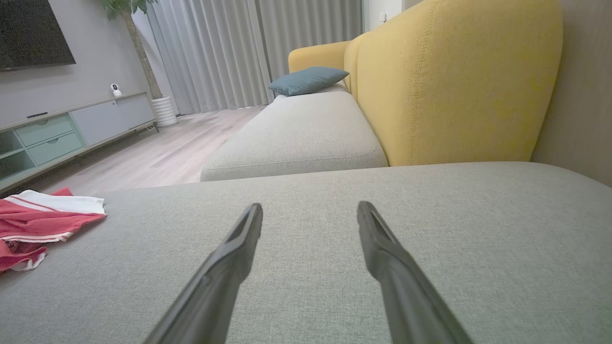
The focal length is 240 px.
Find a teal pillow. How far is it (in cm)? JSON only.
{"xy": [309, 80], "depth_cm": 164.9}
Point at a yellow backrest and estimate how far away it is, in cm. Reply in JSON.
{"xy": [457, 62], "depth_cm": 45.4}
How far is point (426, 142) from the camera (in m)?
0.543
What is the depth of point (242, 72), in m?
3.569
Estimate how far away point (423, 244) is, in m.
0.262
